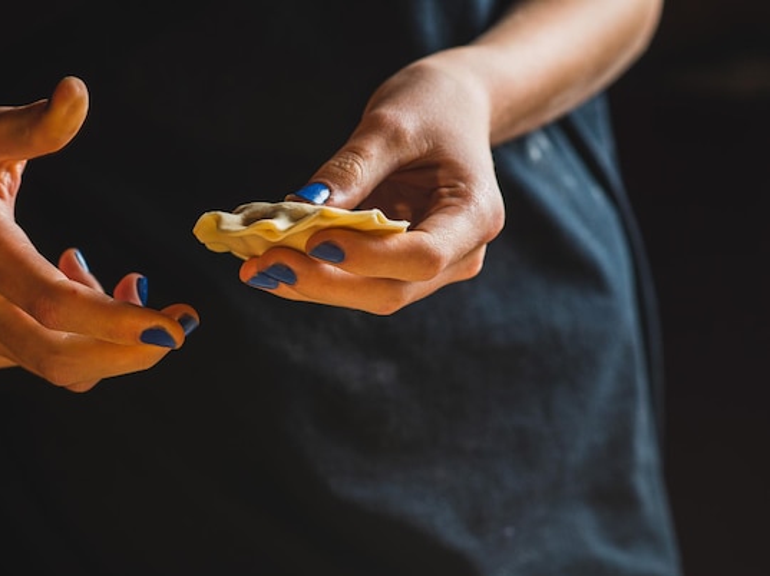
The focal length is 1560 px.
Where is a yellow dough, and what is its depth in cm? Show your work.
Pixel: (283, 225)
Edge pixels: (194, 231), (406, 222)
Size in pixels = √((406 - 194)² + (231 - 222)²) = 212 px
True size ≈ 8.0 cm
Depth = focal length × true size / size in pixels = 1560 × 8.0 / 212 = 58.9 cm
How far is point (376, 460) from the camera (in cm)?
76.0
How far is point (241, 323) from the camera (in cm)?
74.2
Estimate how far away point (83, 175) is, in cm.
74.9
